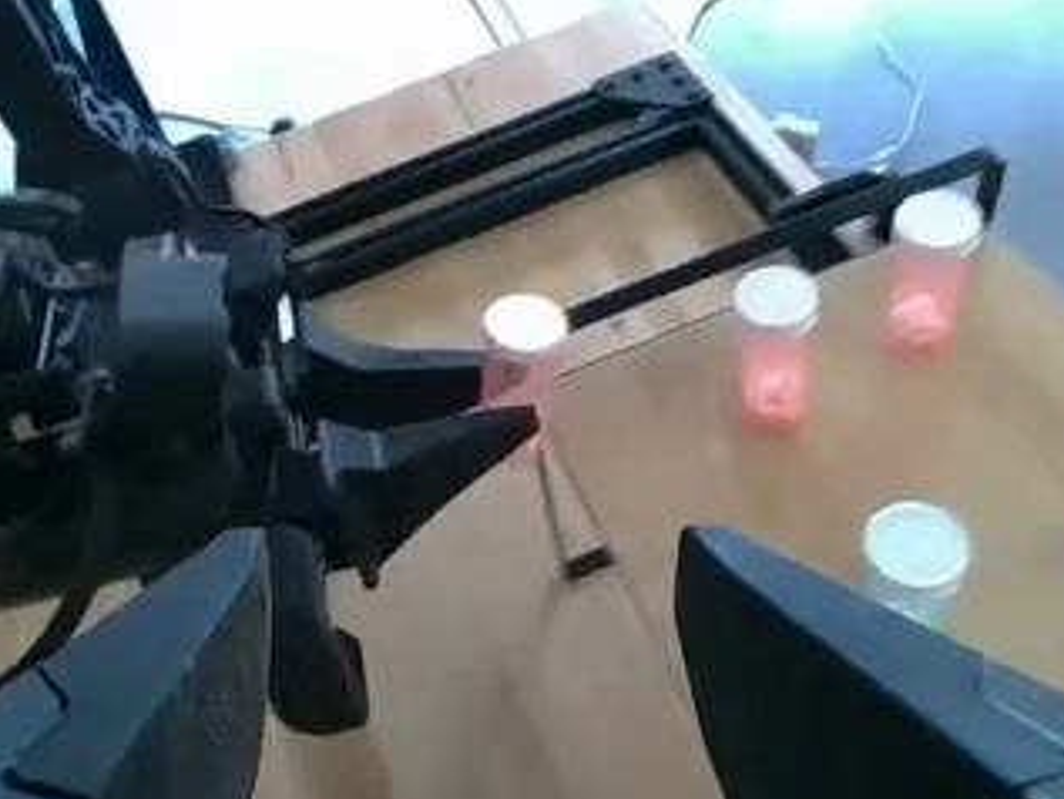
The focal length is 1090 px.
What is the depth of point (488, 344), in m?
0.372
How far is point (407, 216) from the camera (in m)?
0.740
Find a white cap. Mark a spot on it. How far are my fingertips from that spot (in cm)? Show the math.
Where the fingertips would meet: at (492, 570), depth ≈ 10.9 cm
White cap: at (773, 297), depth ≈ 36.2 cm
Forward = object depth - fingertip depth = 36.2 - 10.9 = 25.3 cm
Right of the fingertips ≈ 11.8 cm
Down from the fingertips ≈ -4.8 cm
Distance = √(forward² + right² + down²) = √(25.3² + 11.8² + (-4.8)²) = 28.3 cm
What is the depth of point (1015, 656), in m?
0.330
